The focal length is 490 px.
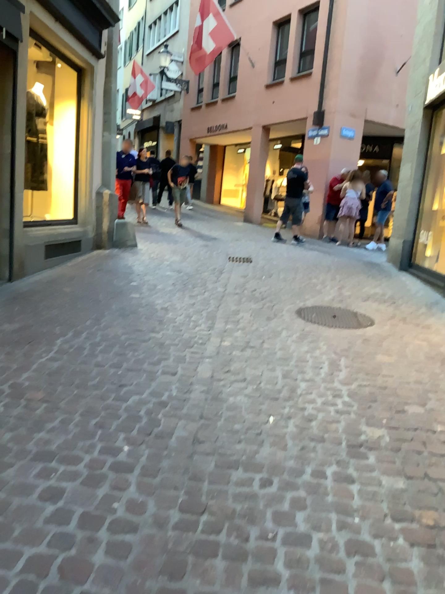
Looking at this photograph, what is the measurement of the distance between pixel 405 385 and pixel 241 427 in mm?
1273

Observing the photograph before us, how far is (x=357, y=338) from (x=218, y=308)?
1295 millimetres

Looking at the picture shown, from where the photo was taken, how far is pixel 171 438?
234 centimetres

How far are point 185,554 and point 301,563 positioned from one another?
0.39 metres

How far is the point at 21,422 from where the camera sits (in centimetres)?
233

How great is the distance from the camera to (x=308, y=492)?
201 cm

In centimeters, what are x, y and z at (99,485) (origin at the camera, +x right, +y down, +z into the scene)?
(-48, 77, 194)

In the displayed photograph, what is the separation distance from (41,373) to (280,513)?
168cm

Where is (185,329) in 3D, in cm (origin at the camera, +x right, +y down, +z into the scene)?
(-29, 31, 396)

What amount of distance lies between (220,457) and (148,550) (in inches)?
24.9

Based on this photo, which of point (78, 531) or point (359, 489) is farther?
point (359, 489)

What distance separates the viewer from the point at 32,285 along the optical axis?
4773 millimetres

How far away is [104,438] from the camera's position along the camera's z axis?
89.4 inches

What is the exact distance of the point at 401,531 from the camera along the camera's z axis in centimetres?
183

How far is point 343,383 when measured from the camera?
3.14 m

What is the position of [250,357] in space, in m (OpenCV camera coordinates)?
(0.20, 0.47, 3.49)

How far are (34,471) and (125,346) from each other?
153 cm

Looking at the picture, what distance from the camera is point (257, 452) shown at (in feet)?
7.45

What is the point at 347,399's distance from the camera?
2.90m
